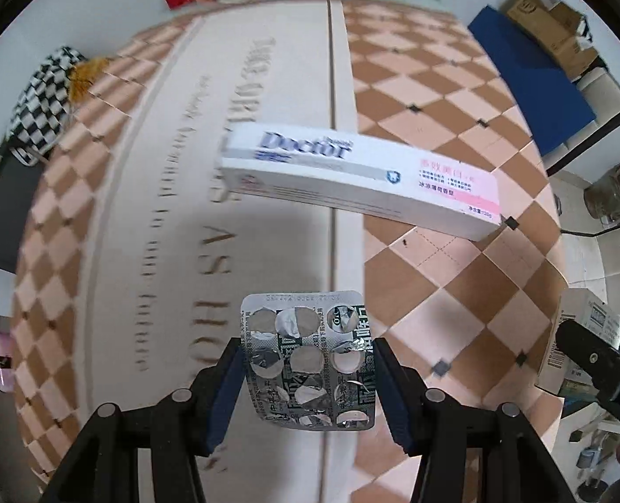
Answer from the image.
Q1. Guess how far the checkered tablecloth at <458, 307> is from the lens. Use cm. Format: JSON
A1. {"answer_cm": 17.6}

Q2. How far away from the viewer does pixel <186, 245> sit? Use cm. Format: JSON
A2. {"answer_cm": 19.4}

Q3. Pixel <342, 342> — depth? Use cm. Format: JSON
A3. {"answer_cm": 10.3}

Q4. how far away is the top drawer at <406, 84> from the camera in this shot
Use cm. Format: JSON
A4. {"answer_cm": null}

